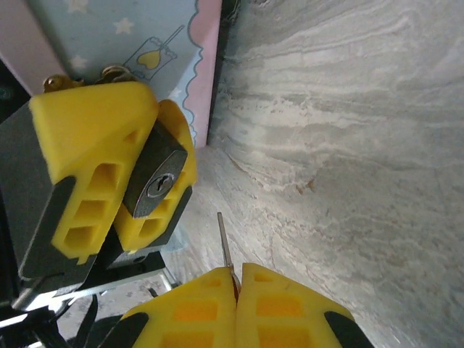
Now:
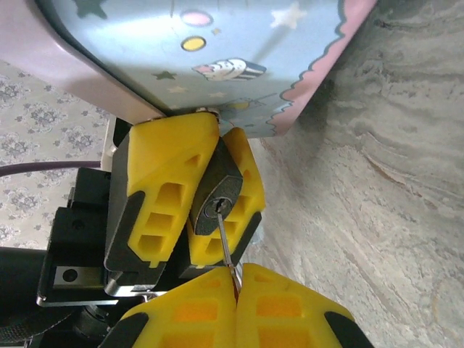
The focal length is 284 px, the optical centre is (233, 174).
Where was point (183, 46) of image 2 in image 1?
moved
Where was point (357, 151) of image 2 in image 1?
[223, 152]
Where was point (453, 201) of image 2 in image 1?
[268, 179]
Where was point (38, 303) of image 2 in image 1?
out of view
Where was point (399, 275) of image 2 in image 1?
[255, 241]
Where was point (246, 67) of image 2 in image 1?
moved
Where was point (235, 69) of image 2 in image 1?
moved
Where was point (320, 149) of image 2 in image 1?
[204, 153]
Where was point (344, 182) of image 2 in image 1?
[220, 177]
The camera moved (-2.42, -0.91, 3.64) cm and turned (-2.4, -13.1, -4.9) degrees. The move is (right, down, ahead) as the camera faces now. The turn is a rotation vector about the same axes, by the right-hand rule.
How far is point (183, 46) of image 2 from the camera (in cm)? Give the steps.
Match in image 1: it moved, so can't triangulate
Depth ≈ 7.0 cm
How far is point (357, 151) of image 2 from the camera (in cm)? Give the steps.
Match in image 1: (223, 152)
Lens distortion: small
Without the rotation = (223, 152) rotated by (2.4, 13.1, 4.9) degrees = (291, 141)
Parallax in x = 291 - 357 = -66 px
Pixels from centre = 291 - 233 = 58 px
Depth = (focal length * move right - pixels from centre * move ahead) / parallax = (284 * (-2.42) - 58 * 3.64) / (-66) = (-687.28 - 211.12) / (-66) = -898.4 / (-66) = 13.6 cm
